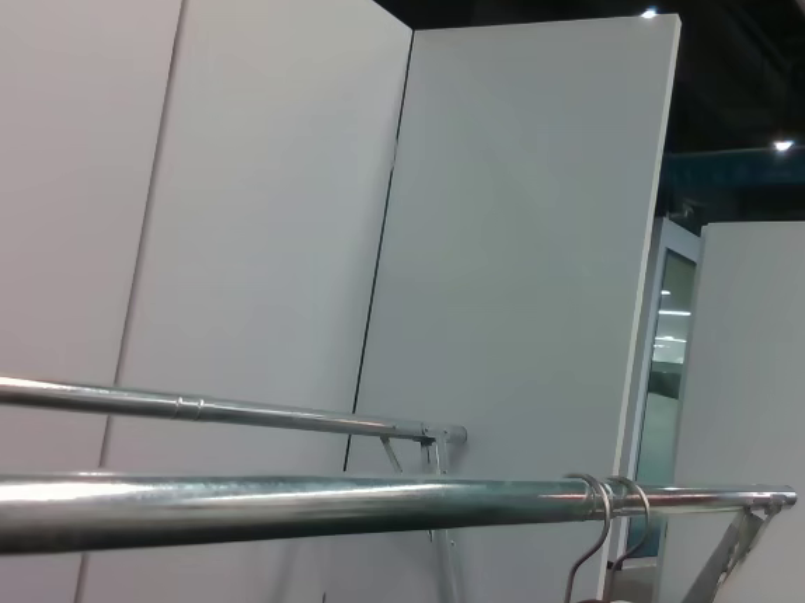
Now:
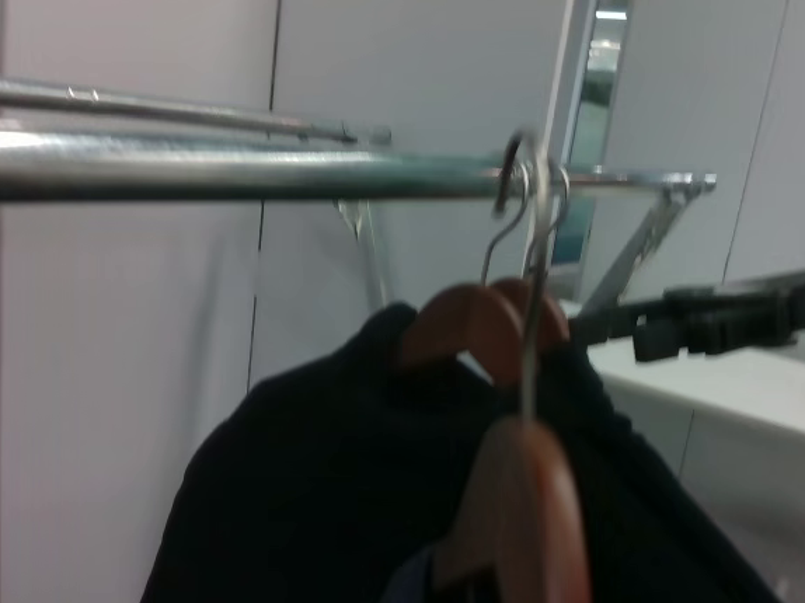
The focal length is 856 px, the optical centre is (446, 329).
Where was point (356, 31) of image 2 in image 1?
[439, 341]
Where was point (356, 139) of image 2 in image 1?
[435, 439]
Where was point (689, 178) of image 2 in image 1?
[768, 494]
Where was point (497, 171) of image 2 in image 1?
[578, 496]
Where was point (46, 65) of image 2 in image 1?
[159, 372]
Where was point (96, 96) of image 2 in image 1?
[202, 403]
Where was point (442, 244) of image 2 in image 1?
[517, 546]
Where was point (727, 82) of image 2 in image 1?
[796, 384]
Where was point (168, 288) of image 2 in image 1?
[241, 583]
